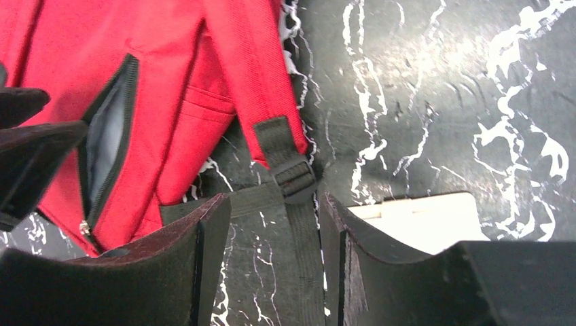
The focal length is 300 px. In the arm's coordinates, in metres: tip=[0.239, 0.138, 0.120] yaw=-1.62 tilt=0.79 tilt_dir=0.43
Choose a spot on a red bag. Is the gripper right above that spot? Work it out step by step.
Red bag: at (151, 68)
Where the gripper would land: (332, 165)
Gap right in the picture ≈ -0.105 m
Gap up in the picture ≈ 0.073 m
Picture right, in the arm's axes = (cos(yaw), sin(yaw)) = (cos(-1.62), sin(-1.62)) = (-0.049, -0.999)
Picture up, in the arm's axes = (-sin(yaw), cos(yaw)) = (0.999, -0.049)
Move = gap right × picture right + gap up × picture up = -0.105 × (-0.049, -0.999) + 0.073 × (0.999, -0.049) = (0.078, 0.101) m
Target = tip + move = (0.239, 0.138) + (0.078, 0.101) = (0.317, 0.239) m
Length of the move = √(0.078² + 0.101²) = 0.128 m
Lined up (within 0.02 m)? 0.128 ≥ 0.02, so no
